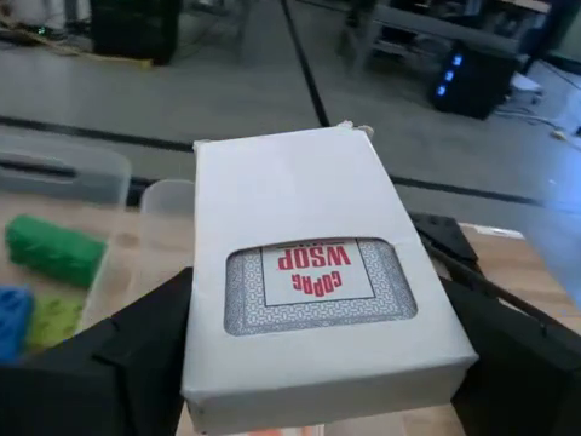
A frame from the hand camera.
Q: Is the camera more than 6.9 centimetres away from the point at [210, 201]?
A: Yes.
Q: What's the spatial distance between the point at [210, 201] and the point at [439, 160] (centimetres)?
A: Roughly 268.6 centimetres.
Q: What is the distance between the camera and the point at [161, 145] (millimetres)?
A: Roughly 1917 millimetres.
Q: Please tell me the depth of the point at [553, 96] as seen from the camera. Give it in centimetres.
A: Roughly 430.6 centimetres.
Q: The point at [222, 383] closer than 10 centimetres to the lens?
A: Yes.
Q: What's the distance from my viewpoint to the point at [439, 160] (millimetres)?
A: Roughly 2584 millimetres.
